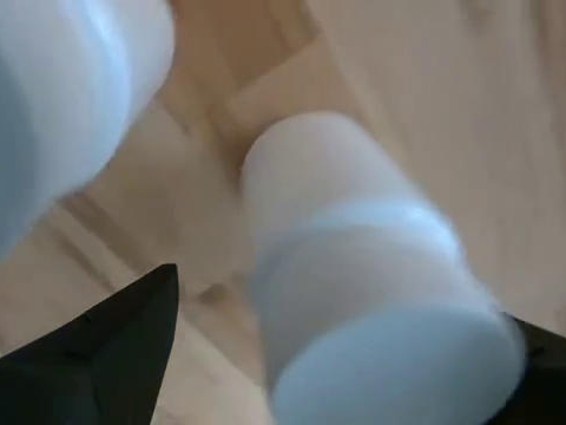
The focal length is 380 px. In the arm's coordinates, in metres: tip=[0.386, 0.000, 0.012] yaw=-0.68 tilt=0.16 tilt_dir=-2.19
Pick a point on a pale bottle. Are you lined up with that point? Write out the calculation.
Pale bottle: at (372, 294)
Going straight down, the gripper lands at: (278, 231)
Offset right in the picture ≈ 0.007 m
Offset up in the picture ≈ 0.035 m (measured parallel to the ground, though from here the point appears below the landing spot)
Picture right, in the arm's axes = (cos(yaw), sin(yaw)) = (cos(-0.68), sin(-0.68)) = (0.778, -0.629)
Picture up, in the arm's axes = (-sin(yaw), cos(yaw)) = (0.629, 0.778)
Move = offset right × picture right + offset up × picture up = 0.007 × (0.778, -0.629) + 0.035 × (0.629, 0.778) = (0.027, 0.023) m
Target = tip + move = (0.386, 0.000) + (0.027, 0.023) = (0.413, 0.023) m
Length of the move = √(0.027² + 0.023²) = 0.035 m
Lined up (within 0.02 m)? 0.035 ≥ 0.02, so no
